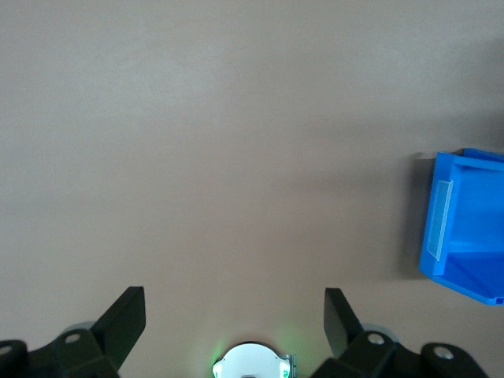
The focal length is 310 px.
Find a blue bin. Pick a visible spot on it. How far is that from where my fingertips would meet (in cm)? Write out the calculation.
Where the fingertips would meet: pixel (235, 307), depth ≈ 16.4 cm
Blue bin: pixel (462, 248), depth ≈ 63.0 cm
Forward = object depth - fingertip depth = 63.0 - 16.4 = 46.6 cm
Right of the fingertips ≈ 44.4 cm
Down from the fingertips ≈ 5.5 cm
Distance = √(forward² + right² + down²) = √(46.6² + 44.4² + 5.5²) = 64.6 cm
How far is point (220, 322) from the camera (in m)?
0.71
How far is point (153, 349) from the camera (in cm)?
74.4
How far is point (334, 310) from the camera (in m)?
0.13
